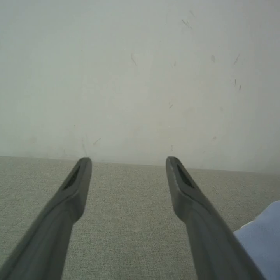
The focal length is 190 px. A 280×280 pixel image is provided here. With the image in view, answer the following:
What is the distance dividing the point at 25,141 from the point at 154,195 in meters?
0.43

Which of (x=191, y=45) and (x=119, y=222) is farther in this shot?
(x=191, y=45)

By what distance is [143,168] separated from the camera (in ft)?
1.40

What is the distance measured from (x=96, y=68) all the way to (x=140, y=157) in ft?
0.95

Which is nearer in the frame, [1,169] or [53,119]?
[1,169]

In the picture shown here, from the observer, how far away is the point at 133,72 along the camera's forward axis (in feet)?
1.60

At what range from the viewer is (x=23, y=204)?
0.942 ft

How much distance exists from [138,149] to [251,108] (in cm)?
35.2

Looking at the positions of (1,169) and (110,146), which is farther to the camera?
(110,146)

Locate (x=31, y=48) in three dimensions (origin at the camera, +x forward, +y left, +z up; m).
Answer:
(0.445, 0.263, 0.223)

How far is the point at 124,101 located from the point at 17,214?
0.35m

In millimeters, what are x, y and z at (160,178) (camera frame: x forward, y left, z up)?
(395, -41, -80)

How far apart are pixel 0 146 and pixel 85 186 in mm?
608

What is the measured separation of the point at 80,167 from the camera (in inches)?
3.56

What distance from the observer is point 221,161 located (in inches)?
24.85

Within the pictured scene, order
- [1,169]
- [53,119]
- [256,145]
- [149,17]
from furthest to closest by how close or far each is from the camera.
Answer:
[256,145], [53,119], [149,17], [1,169]

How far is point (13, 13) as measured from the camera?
1.346 feet

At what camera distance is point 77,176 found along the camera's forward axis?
0.279 feet

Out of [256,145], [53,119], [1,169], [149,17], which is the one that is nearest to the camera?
[1,169]

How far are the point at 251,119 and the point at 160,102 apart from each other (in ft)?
0.93

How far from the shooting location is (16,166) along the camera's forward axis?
0.39 metres

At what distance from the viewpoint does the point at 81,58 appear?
0.47m

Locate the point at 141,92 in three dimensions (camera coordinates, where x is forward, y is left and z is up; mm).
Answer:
(513, -2, 127)
